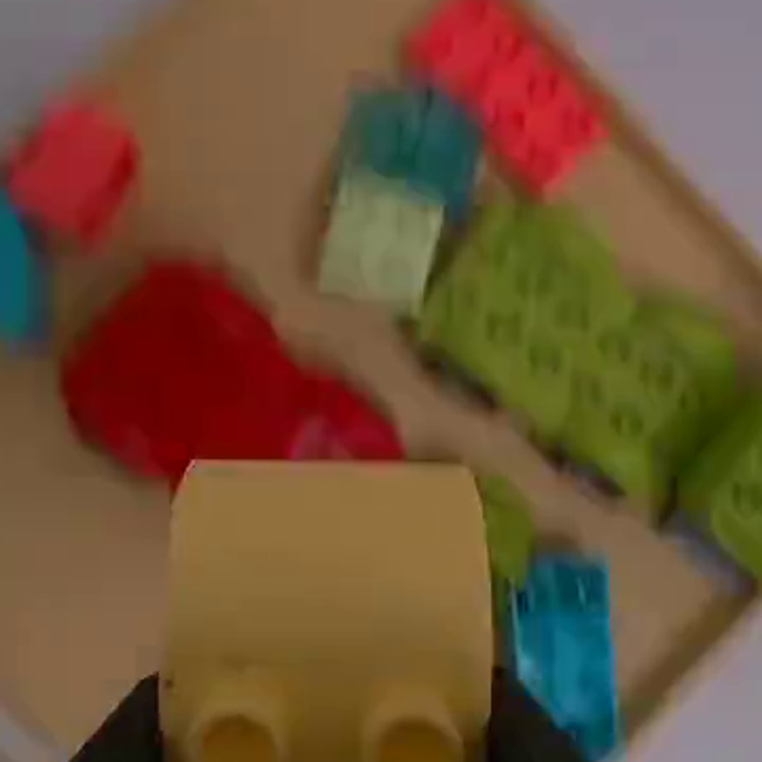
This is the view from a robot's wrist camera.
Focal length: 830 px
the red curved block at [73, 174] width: 0.030 meters
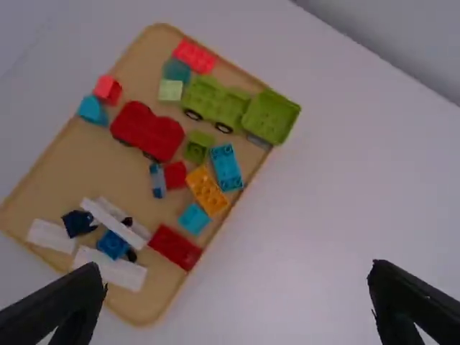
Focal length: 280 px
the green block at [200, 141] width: 0.030 meters
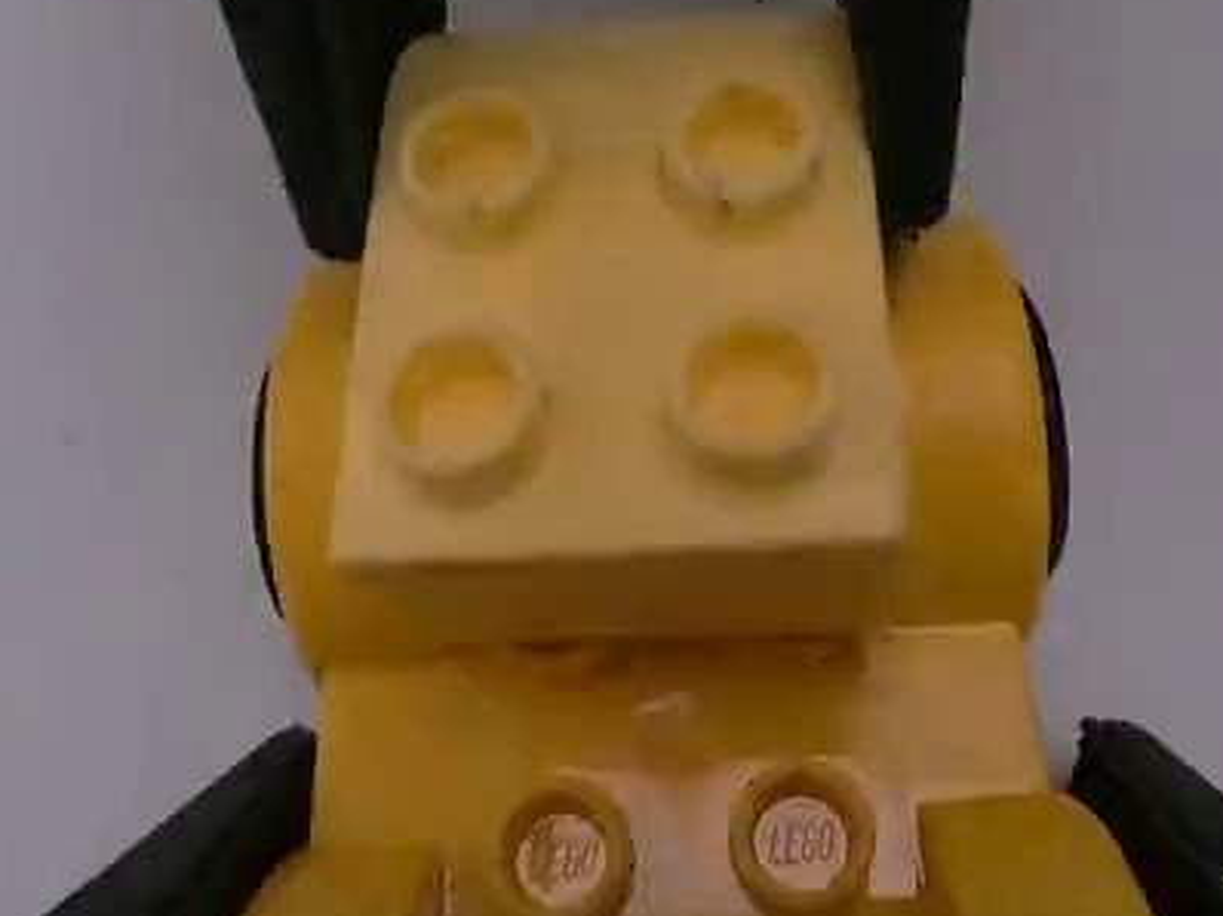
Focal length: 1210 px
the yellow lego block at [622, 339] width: 0.033 meters
